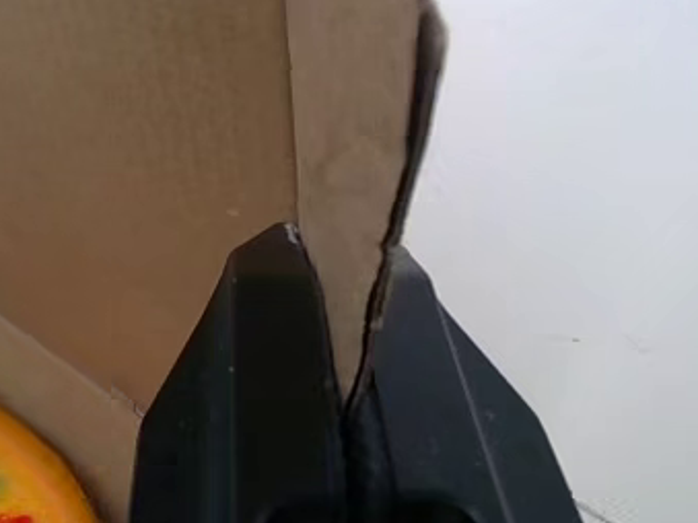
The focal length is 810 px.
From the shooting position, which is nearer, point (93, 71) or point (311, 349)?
point (311, 349)

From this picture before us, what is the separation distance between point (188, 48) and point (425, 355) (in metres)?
0.063

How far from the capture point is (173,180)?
0.133 meters

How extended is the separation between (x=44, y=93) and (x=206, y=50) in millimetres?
51

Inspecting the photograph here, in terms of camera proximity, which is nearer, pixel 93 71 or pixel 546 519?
pixel 546 519

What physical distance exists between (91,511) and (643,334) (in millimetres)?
190

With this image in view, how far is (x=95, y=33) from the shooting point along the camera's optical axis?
124 mm

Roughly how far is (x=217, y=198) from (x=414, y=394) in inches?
2.69

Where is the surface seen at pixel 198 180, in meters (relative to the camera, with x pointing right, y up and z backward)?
(-0.024, 0.013, -0.128)

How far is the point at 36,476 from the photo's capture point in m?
0.217

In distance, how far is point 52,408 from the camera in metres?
0.236

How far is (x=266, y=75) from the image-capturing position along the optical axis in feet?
0.341

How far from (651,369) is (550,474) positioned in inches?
9.22

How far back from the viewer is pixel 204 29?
0.352 ft

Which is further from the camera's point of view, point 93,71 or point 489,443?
point 93,71

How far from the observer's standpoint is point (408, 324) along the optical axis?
7.5cm

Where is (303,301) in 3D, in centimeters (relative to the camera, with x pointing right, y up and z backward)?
(-0.4, -0.4, -7.4)

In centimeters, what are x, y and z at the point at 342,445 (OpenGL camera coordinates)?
(-0.1, -1.4, -6.6)

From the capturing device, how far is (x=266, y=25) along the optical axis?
0.099 metres

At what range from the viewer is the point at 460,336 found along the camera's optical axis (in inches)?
2.95

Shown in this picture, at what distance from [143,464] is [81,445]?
181mm
